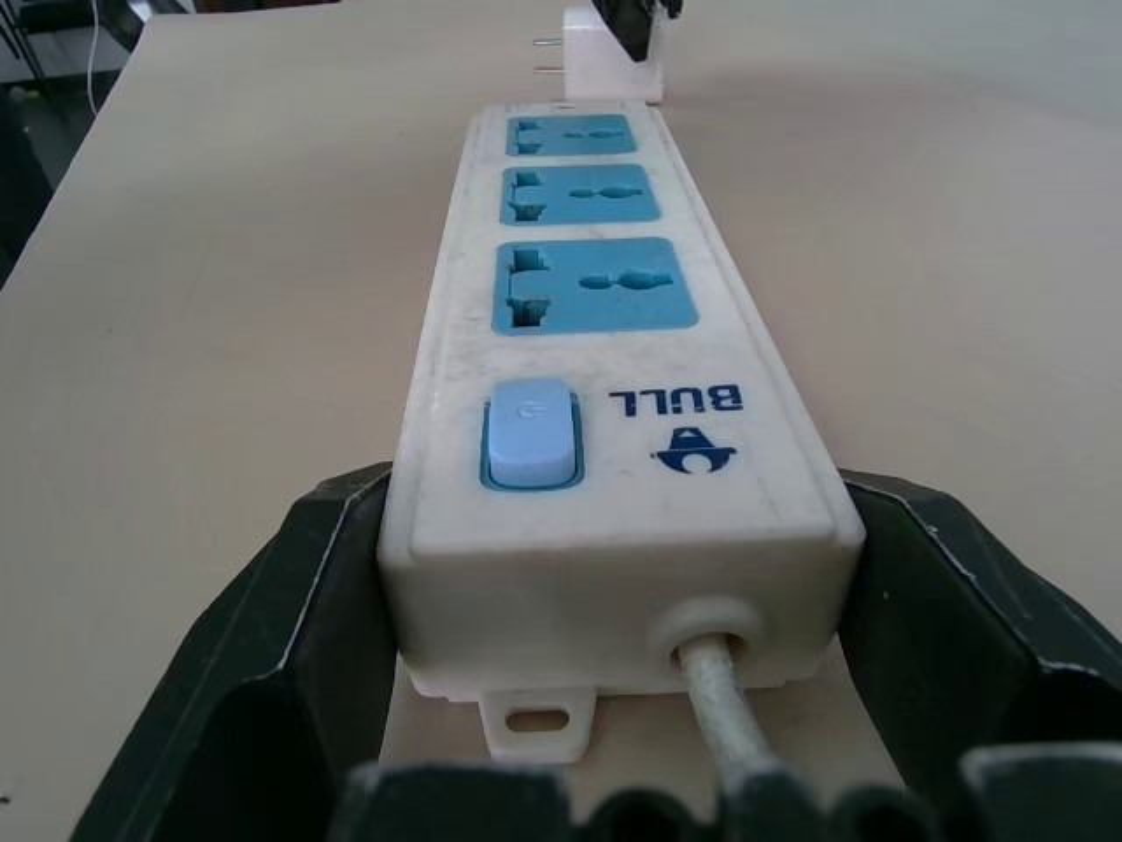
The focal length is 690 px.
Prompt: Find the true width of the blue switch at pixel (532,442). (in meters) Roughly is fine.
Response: The blue switch at pixel (532,442): about 0.01m.

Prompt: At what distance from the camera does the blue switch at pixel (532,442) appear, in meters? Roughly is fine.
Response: Maybe 0.08m.

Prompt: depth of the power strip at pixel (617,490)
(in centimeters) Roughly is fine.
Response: I'd say 8cm.

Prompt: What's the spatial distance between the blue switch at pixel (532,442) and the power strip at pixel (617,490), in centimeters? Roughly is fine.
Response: roughly 1cm

